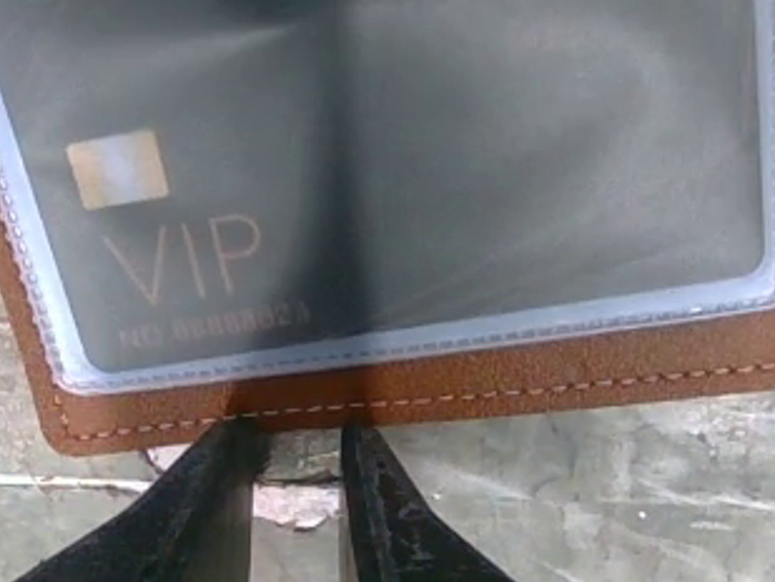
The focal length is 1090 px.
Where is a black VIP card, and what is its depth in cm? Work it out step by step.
Position in the image: (329, 159)
Opposite edges: (31, 180), (751, 31)
Size in the image = √((751 − 31)² + (180 − 31)²) = 735 px
Physical size ≈ 8.5 cm
Distance = focal length × physical size / size in the image = 1090 × 8.5 / 735 = 12.6 cm
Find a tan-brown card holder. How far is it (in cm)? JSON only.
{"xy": [736, 354], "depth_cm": 13.9}
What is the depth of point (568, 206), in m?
0.129
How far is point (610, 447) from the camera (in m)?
0.151
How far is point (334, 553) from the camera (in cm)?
16.0
